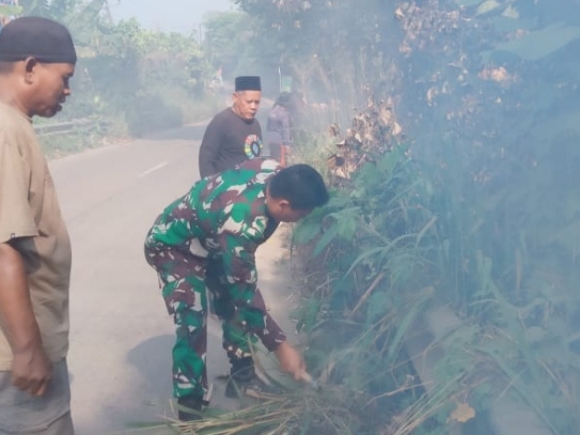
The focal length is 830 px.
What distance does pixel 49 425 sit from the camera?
8.55 ft

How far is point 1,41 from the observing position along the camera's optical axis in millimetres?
2592

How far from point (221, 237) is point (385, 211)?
1.57 meters

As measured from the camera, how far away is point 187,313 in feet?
14.0

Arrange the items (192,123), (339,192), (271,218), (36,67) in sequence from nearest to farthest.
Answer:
(36,67) → (271,218) → (339,192) → (192,123)

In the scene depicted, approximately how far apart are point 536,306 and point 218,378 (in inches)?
81.5

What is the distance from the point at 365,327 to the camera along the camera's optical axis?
4.38 meters

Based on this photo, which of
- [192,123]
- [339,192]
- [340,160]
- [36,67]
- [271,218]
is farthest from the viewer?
[192,123]

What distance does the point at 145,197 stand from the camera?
13361 mm

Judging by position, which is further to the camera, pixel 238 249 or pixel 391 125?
pixel 391 125

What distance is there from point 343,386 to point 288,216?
87cm

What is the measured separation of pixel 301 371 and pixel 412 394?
553 mm

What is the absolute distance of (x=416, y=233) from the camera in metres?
4.85

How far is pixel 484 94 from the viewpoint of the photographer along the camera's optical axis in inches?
209

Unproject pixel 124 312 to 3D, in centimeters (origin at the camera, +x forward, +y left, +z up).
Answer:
(666, 132, -76)

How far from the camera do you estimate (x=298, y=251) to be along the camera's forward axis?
735cm

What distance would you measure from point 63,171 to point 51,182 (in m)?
15.5

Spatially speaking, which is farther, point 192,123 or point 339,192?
point 192,123

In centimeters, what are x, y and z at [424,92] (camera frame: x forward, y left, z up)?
(688, -112, 104)

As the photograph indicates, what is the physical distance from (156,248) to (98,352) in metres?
1.66

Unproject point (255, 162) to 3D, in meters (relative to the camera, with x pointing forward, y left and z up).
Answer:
(4.24, 0.17, 0.28)

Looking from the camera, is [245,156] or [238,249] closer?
[238,249]

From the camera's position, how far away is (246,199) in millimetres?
3958
